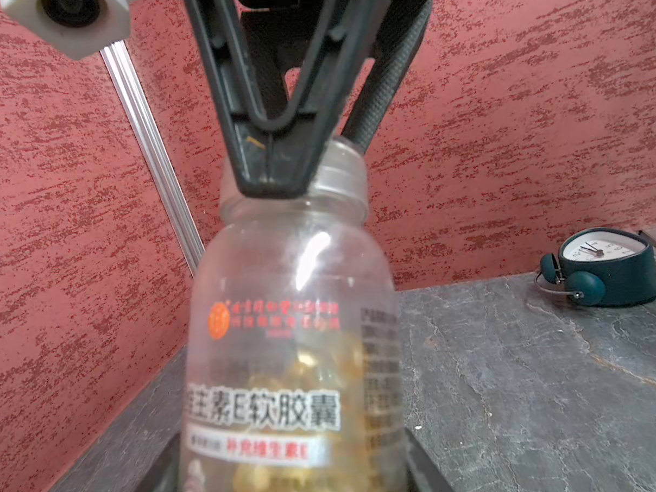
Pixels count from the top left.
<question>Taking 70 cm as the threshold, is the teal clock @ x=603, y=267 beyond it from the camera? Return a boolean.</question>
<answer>false</answer>
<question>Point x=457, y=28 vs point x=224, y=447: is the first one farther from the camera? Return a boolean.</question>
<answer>true</answer>
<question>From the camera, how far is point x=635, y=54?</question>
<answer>50.4 cm</answer>
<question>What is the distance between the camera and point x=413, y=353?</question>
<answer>46.8 cm</answer>
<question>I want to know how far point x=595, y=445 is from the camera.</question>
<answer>30.8 cm</answer>
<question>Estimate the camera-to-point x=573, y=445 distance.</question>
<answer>31.2 cm</answer>
